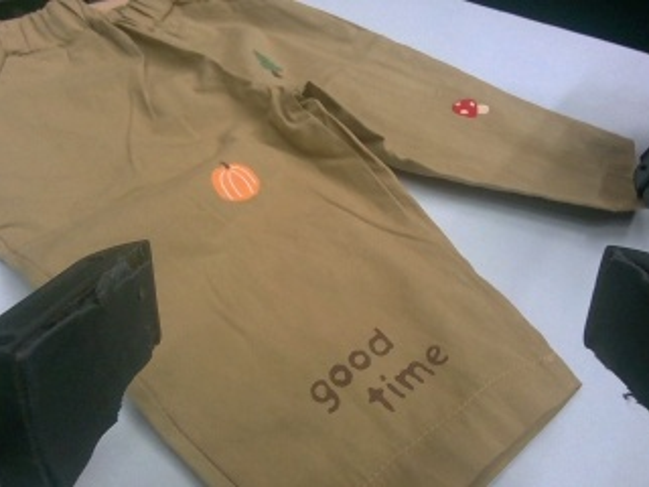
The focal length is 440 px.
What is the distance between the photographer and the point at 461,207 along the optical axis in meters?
0.249

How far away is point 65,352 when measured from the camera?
61mm

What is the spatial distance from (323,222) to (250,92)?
0.410 ft

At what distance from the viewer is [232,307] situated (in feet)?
0.607

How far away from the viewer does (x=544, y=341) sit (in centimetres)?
18.8

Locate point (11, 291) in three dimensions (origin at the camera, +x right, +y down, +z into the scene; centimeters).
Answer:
(-12.9, 2.0, 18.1)

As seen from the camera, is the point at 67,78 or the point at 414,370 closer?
the point at 414,370

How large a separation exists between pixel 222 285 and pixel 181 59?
0.707 ft

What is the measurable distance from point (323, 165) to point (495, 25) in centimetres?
37.0

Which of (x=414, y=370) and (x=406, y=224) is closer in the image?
(x=414, y=370)

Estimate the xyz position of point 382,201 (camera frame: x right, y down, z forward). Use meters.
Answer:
(0.032, -0.023, 0.246)

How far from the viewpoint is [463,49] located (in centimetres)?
43.1

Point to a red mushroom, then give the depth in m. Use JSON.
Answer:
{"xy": [471, 108], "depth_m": 0.338}

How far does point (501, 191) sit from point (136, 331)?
23.6 centimetres

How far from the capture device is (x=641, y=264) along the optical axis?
0.245 ft

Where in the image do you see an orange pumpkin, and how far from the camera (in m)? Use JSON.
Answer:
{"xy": [234, 183], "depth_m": 0.243}

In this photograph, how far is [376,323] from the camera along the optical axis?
186 mm

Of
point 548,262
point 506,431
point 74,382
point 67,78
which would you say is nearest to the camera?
point 74,382

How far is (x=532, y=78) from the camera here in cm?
39.9
